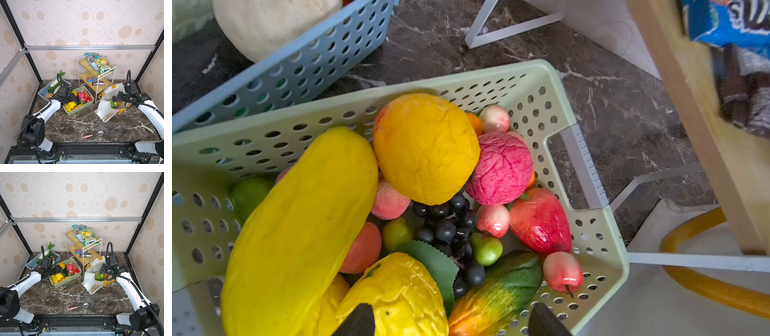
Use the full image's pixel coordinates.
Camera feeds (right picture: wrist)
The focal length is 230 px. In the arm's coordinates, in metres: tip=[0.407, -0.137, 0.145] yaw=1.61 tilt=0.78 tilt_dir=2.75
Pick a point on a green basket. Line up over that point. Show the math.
Green basket: at (597, 237)
Spot straight below the gripper: (415, 294)
Offset right in the image ≈ 0.188 m
Offset up in the image ≈ 0.034 m
Image right, in the arm's axes = (cos(yaw), sin(yaw)) = (cos(1.61), sin(1.61)) = (-0.039, 0.999)
Image up, in the arm's axes = (-sin(yaw), cos(yaw)) = (-0.999, -0.039)
Move = offset right * image right + offset up * image up = 0.188 * (-0.039, 0.999) + 0.034 * (-0.999, -0.039) = (-0.041, 0.186) m
Target = tip + move = (0.407, -0.137) + (-0.041, 0.186) = (0.366, 0.049) m
Distance to move = sqrt((-0.041)^2 + 0.186^2) = 0.190 m
Already lined up (within 0.02 m)? 0.190 >= 0.02, so no
